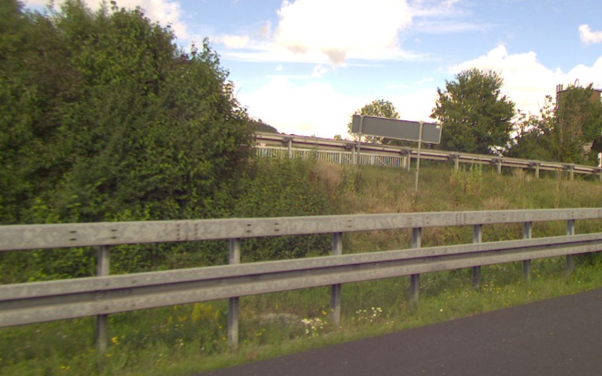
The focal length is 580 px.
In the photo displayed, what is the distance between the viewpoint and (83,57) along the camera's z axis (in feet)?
30.2

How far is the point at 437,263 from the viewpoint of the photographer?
7.31 m

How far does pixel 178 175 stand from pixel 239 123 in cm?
232

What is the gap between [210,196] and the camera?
10.1m

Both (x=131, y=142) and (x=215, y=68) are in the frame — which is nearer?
(x=131, y=142)

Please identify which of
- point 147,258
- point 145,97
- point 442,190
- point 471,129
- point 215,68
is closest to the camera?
point 147,258

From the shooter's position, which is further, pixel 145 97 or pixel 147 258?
pixel 145 97

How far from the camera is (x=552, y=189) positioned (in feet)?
54.9

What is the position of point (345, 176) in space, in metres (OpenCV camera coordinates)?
(1.09, -0.26, 13.90)

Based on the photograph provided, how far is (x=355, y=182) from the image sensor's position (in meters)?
14.1

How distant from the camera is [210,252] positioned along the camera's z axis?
9320mm

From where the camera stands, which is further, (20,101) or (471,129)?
(471,129)

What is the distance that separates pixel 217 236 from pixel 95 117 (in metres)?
3.88

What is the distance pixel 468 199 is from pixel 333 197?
4.82 metres

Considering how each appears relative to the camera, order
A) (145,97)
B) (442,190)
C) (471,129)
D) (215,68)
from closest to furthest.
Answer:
(145,97)
(215,68)
(442,190)
(471,129)

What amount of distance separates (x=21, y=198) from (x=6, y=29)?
2.51 metres

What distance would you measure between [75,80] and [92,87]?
386 millimetres

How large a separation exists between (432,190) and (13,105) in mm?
10650

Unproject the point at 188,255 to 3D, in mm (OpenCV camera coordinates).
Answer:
(-1699, 987, 9100)

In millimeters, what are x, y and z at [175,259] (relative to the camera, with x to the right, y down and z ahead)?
(-1848, 1018, 8896)

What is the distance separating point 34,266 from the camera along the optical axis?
25.8ft

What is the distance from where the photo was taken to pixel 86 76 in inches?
368

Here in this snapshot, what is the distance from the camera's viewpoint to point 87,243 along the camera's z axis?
5134 mm
